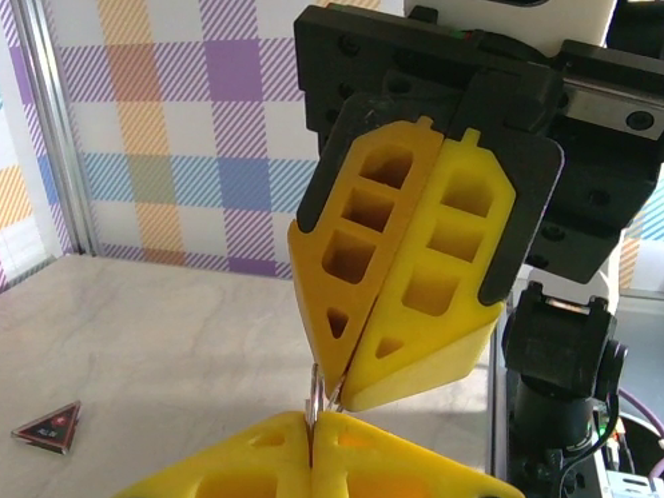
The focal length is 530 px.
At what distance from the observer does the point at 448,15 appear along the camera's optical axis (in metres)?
0.14

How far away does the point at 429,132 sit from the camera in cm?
12.1

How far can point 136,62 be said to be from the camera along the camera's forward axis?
0.81 meters

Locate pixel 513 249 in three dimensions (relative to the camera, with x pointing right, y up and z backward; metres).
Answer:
(0.038, 0.000, -0.112)

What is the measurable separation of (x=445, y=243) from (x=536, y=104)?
0.04 meters

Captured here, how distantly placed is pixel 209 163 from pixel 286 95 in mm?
178

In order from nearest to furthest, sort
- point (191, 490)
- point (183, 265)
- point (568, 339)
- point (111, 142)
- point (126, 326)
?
point (191, 490) < point (568, 339) < point (126, 326) < point (111, 142) < point (183, 265)

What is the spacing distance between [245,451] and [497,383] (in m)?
0.54

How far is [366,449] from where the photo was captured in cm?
7.7

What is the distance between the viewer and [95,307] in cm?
72.8

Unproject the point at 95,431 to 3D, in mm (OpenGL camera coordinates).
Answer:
(-235, -182, -509)

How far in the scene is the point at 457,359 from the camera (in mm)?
117

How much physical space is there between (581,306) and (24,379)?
582 mm

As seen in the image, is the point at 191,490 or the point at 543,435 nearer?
the point at 191,490

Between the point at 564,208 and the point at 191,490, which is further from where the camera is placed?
the point at 564,208

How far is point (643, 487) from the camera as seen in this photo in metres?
0.44

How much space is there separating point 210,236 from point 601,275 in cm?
65.1

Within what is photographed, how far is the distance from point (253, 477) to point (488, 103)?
9.4 cm

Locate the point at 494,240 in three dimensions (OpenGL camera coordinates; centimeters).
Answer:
(3.4, 0.2, -11.3)

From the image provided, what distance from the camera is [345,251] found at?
0.12m

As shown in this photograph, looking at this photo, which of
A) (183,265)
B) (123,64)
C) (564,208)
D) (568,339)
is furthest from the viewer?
(183,265)

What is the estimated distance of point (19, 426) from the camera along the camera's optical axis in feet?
1.69

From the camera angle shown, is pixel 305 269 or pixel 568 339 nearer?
pixel 305 269
